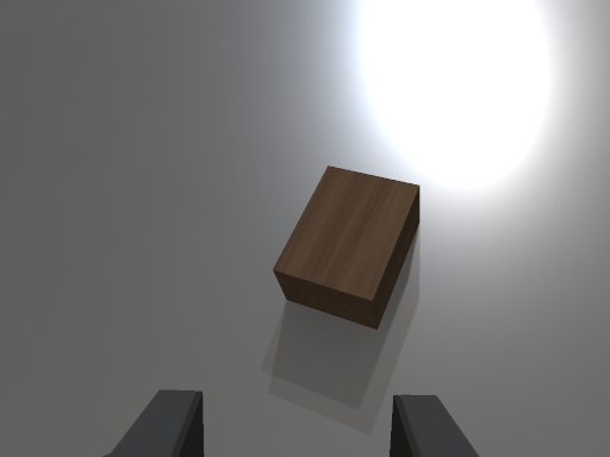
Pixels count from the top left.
Query: How far is the block seen at (350, 245) from where the picture was taken in cm? Return JSON.
Result: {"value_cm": 15.3}
Query: Determine whether point (187, 232) is located at a distance greater than 30 cm from the camera. Return JSON.
Result: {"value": false}
Query: What's the as-the-crow-flies distance from the block seen at (350, 245) to point (278, 51) in cm? Return JSON.
Result: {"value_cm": 13.2}
Query: Judging by depth only, is point (447, 399) nearer to the viewer than point (309, 27)? Return JSON.
Result: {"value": true}
